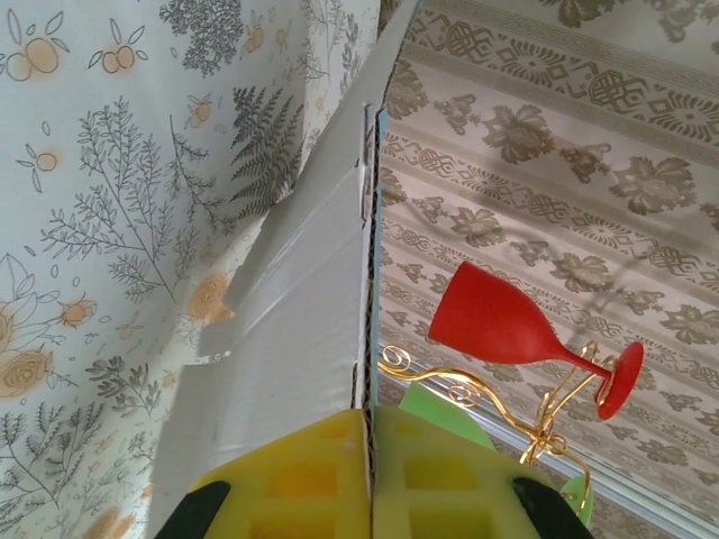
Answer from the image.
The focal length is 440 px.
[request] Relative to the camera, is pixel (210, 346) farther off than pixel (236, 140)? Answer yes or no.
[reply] yes
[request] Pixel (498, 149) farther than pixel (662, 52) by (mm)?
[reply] 126
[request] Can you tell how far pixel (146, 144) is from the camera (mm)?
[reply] 231
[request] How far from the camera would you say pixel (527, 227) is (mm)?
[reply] 513
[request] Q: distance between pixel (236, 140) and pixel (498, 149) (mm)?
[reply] 282
